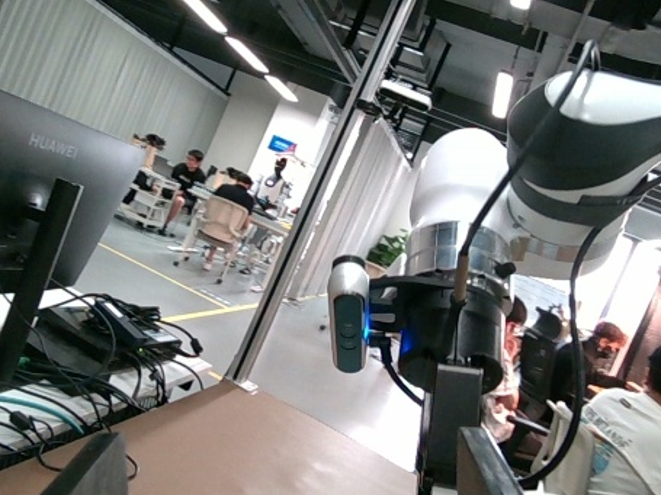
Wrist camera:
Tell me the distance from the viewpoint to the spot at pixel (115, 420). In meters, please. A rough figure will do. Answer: 0.98 m
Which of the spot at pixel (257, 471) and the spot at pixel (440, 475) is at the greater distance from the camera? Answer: The spot at pixel (257, 471)
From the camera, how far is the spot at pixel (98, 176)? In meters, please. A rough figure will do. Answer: 1.04 m
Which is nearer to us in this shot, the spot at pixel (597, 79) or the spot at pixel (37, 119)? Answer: The spot at pixel (597, 79)
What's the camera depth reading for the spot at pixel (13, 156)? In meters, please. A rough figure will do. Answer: 0.83 m
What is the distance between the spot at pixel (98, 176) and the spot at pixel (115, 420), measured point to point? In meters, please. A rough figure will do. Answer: 0.44 m
